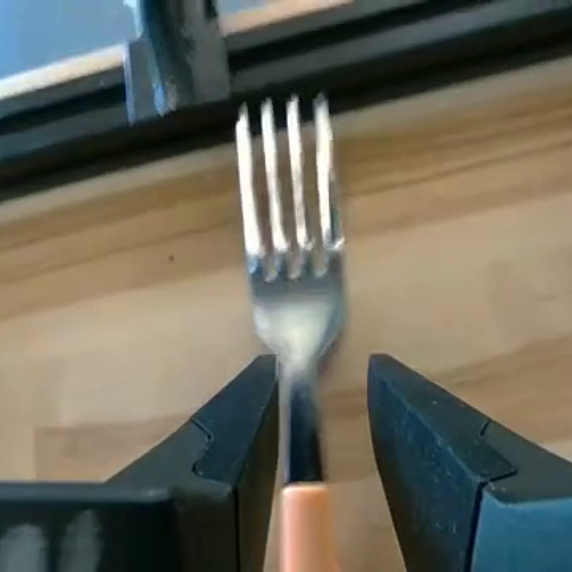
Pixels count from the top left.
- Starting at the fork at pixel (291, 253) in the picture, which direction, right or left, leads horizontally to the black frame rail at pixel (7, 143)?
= left
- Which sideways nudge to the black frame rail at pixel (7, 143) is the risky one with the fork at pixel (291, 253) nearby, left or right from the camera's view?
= right
